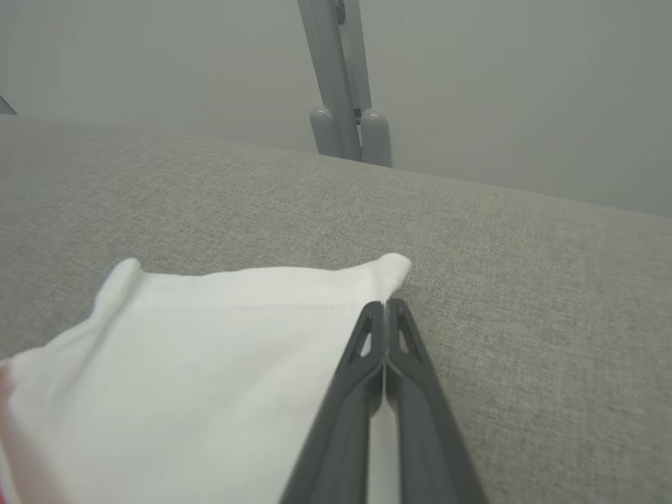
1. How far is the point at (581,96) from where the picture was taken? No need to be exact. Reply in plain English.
About 33 cm from the camera.
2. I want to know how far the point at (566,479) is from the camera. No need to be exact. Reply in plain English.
Maybe 9 cm.
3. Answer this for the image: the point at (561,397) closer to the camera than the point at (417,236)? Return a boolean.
True
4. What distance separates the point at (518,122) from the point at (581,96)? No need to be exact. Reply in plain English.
roughly 7 cm
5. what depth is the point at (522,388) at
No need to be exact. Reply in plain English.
The point at (522,388) sits about 11 cm away.
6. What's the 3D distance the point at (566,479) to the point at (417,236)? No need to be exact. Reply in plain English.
It's about 12 cm.
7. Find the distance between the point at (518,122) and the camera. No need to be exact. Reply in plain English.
Looks like 38 cm.
